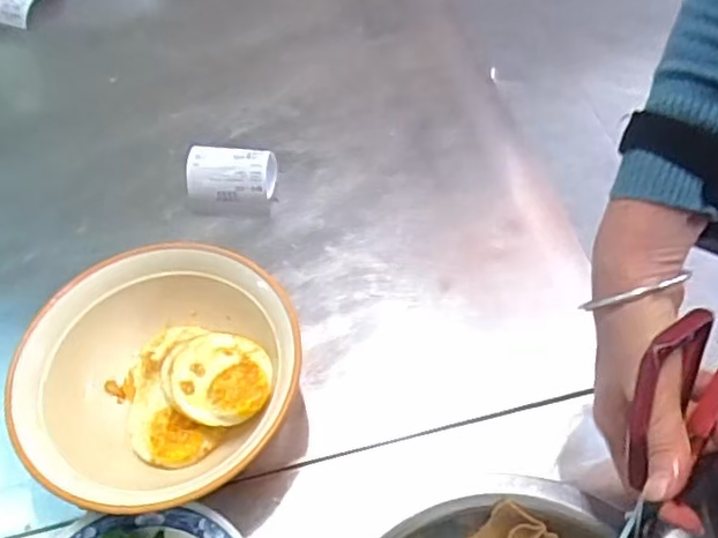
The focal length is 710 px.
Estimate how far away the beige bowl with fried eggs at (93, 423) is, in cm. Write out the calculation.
Opposite edges: (5, 381), (299, 381)
Actual size ≈ 23.1 cm
Apparent size = 299 − 5 = 294 px
Depth = focal length × actual size / apparent size = 710 × 23.1 / 294 = 55.8 cm
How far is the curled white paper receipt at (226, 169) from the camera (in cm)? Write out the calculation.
Opposite edges: (185, 171), (277, 178)
Actual size ≈ 9.0 cm
Apparent size = √((277 − 185)² + (178 − 171)²) = 92 px
Depth = focal length × actual size / apparent size = 710 × 9.0 / 92 = 69.5 cm
